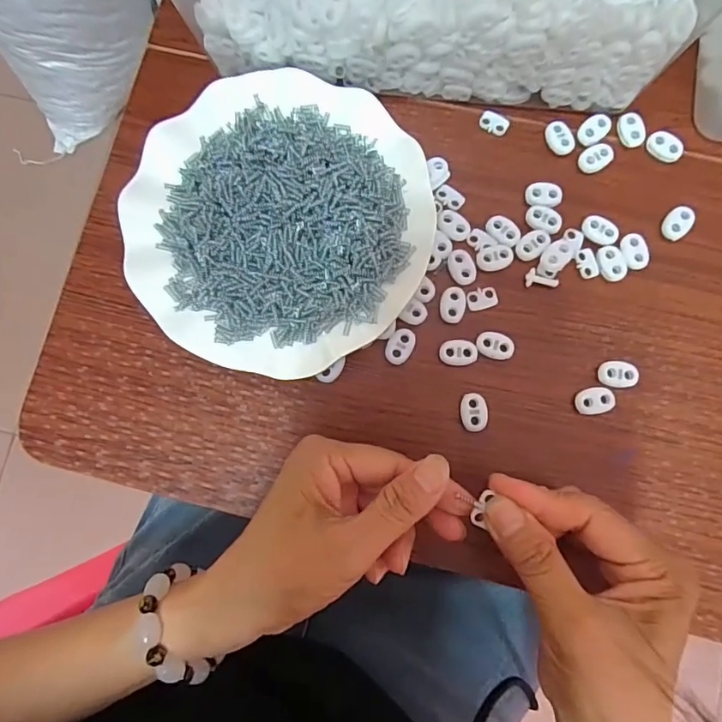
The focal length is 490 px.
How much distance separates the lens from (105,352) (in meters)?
0.314

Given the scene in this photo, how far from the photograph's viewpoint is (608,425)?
29.3cm

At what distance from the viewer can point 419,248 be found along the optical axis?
0.965 feet

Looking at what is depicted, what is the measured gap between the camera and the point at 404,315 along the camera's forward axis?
304mm

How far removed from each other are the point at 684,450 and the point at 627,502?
0.157ft

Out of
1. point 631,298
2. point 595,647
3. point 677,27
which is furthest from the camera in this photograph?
point 631,298

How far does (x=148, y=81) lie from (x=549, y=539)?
1.258 ft

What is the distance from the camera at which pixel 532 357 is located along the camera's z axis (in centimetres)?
30.1

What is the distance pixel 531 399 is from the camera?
11.67 inches

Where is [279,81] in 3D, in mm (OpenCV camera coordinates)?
(-52, -177, 310)

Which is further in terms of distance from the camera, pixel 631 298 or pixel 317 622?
pixel 317 622

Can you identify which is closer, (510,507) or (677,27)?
(510,507)

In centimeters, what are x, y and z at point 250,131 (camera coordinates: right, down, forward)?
(-6.8, -14.3, 30.5)

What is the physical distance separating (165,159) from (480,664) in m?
0.423

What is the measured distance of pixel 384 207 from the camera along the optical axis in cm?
29.1

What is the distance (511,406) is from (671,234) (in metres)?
0.148

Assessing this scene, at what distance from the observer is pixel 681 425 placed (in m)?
0.294

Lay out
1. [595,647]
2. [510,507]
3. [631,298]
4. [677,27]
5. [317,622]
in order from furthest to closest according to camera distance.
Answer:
1. [317,622]
2. [631,298]
3. [677,27]
4. [510,507]
5. [595,647]

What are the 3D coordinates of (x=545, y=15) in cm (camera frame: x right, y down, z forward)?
(9.7, -18.2, 25.7)

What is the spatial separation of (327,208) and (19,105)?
1.077m

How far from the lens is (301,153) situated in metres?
0.294

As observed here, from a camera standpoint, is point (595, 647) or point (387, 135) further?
point (387, 135)

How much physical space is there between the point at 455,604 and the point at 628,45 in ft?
1.281
